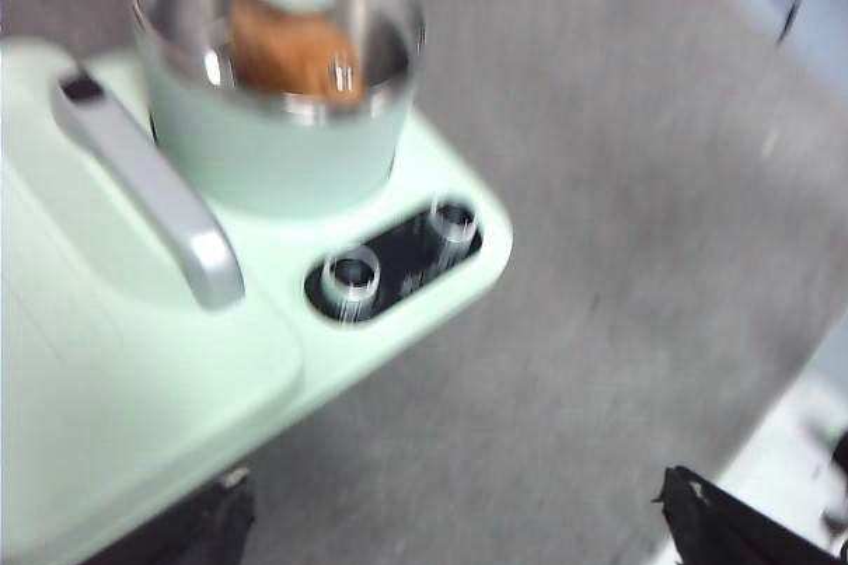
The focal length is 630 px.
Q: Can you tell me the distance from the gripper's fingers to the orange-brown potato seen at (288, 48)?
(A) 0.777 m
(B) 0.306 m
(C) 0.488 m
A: (B) 0.306 m
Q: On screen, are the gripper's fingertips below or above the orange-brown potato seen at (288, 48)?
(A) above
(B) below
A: (B) below
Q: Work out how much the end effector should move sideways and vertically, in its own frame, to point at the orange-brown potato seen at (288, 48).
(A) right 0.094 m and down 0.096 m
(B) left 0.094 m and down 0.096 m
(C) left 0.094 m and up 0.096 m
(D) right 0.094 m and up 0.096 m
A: (C) left 0.094 m and up 0.096 m
